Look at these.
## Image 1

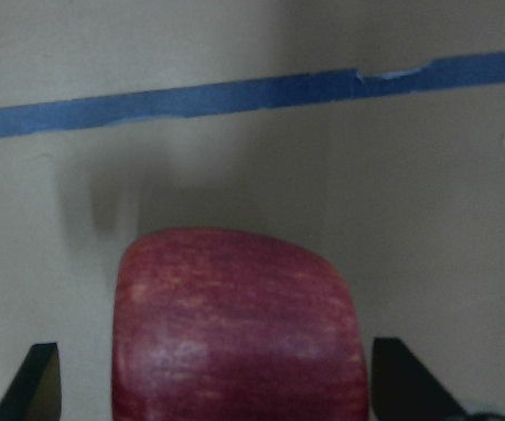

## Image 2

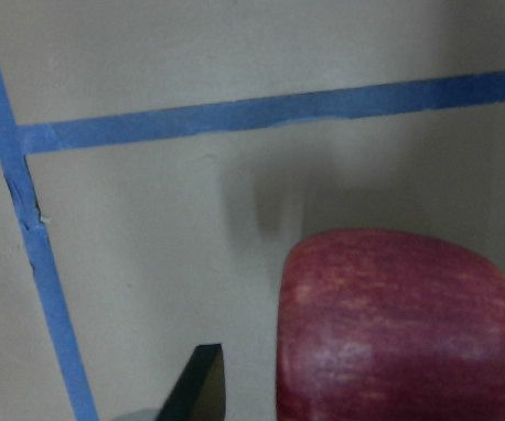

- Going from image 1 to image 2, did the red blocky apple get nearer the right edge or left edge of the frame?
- right edge
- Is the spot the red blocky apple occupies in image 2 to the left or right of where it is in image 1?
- right
